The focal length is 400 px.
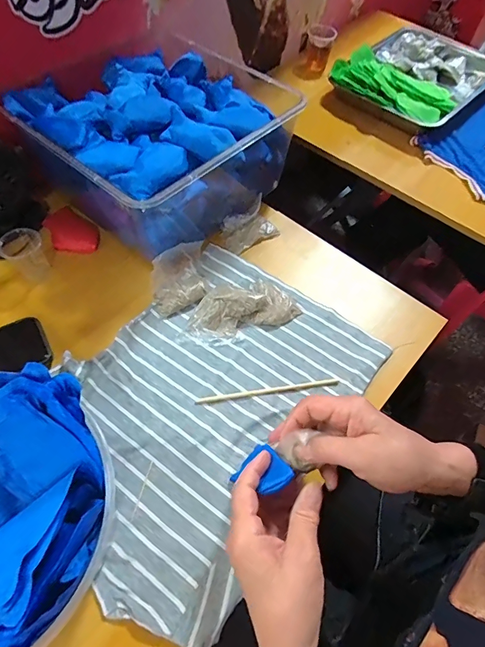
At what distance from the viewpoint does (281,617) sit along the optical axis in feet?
0.85

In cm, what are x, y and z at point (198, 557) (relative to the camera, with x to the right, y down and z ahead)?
(-4.0, 21.9, 36.0)

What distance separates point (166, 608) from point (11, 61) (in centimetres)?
63.6

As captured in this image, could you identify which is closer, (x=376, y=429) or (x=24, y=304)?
(x=376, y=429)

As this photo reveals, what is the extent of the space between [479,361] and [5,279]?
1154 millimetres

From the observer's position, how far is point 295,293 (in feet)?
1.74

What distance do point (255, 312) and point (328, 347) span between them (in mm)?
102

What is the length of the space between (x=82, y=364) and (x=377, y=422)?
33.0cm

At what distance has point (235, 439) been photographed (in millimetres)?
422

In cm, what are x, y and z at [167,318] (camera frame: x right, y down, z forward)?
(-9.5, -0.6, 50.7)

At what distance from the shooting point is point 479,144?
2.596 ft

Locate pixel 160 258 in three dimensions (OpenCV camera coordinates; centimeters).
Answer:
(-10.1, -7.9, 49.6)

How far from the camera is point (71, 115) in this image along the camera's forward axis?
517 millimetres

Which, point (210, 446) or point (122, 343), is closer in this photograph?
point (210, 446)

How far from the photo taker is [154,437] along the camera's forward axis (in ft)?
1.39

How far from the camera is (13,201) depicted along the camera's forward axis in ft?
1.79

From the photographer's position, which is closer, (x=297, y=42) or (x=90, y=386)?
(x=90, y=386)

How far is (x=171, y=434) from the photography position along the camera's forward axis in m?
0.43

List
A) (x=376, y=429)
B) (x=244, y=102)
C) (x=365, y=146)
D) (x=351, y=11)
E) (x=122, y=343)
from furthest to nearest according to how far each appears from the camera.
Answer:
(x=351, y=11) > (x=365, y=146) > (x=244, y=102) > (x=122, y=343) > (x=376, y=429)

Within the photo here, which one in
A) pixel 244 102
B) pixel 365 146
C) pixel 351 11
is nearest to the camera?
pixel 244 102

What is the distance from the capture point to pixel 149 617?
13.01 inches

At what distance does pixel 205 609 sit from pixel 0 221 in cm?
52.2

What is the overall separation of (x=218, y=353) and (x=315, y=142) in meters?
0.53
